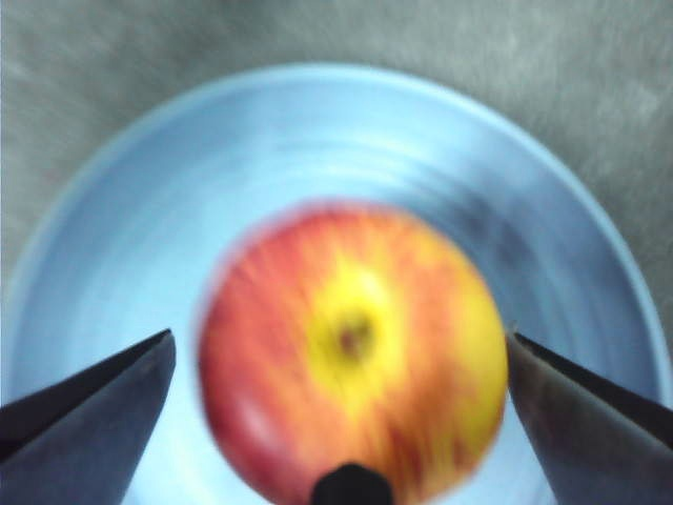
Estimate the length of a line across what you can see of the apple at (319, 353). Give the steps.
Real size ≈ 6.1 cm
Edges: (199, 353), (505, 353)
Apparent size = 505 - 199 = 306 px
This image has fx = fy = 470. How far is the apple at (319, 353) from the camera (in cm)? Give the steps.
Distance = focal length × real size / apparent size = 470 × 6.1 / 306 = 9.4 cm
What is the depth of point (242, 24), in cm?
17.6
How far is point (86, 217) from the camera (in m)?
0.16
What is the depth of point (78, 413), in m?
0.09
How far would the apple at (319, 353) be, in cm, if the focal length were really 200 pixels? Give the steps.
Distance = focal length × real size / apparent size = 200 × 6.1 / 306 = 4.0 cm
